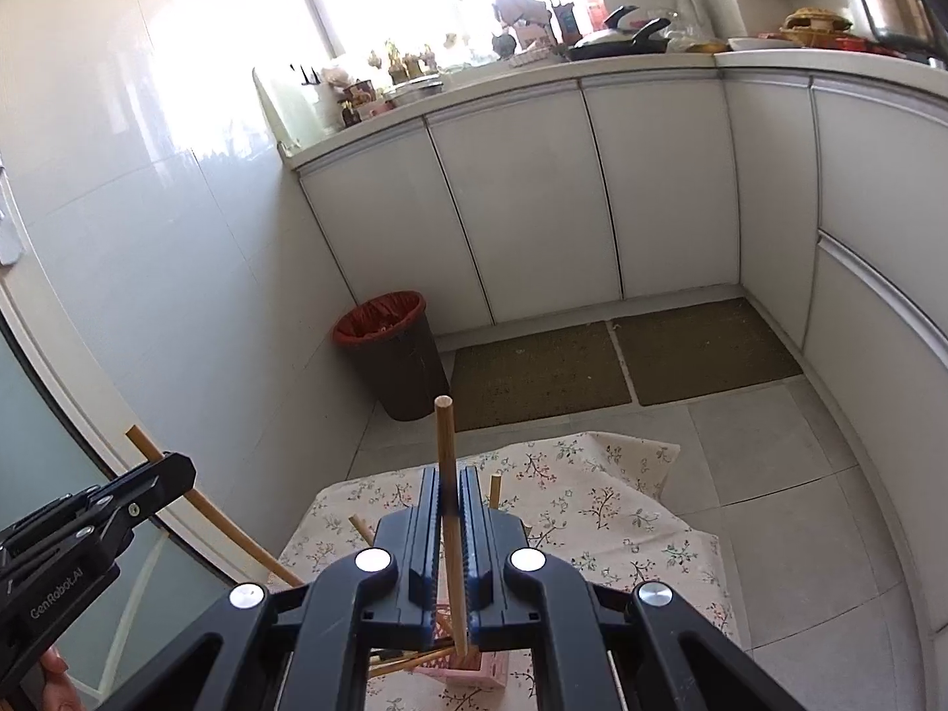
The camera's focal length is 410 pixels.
To reach where the small pink lattice basket @ (492, 673) sits, must the brown waste bin @ (385, 337) move closer to the camera or farther from the camera?
A. closer
B. farther
Answer: A. closer
Is the brown waste bin @ (385, 337) narrow enough to go between the gripper's fingers at their full opening of 120 millimeters?
A. Yes
B. No
Answer: B. No
To head to the brown waste bin @ (385, 337), should the small pink lattice basket @ (492, 673) move down or up in the image?
A. up
B. down
Answer: A. up
